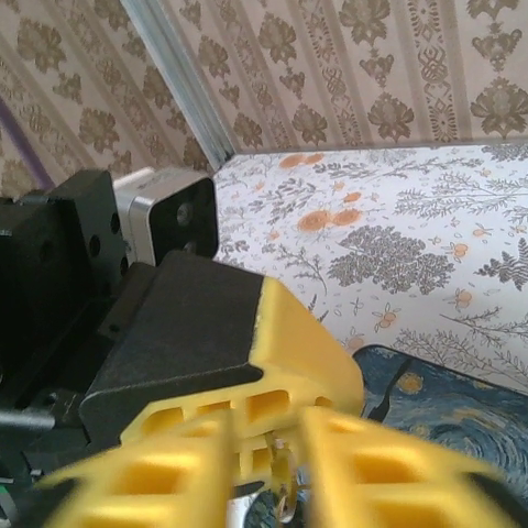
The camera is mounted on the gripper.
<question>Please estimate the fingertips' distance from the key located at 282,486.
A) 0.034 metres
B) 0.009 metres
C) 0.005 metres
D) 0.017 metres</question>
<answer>A) 0.034 metres</answer>
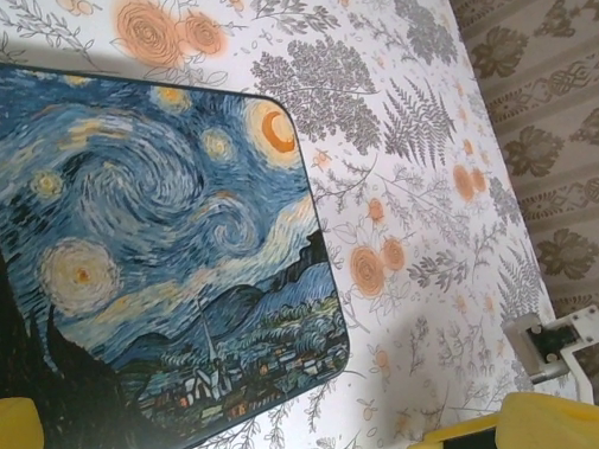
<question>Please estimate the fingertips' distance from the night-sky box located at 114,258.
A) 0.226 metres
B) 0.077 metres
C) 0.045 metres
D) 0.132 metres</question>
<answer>B) 0.077 metres</answer>
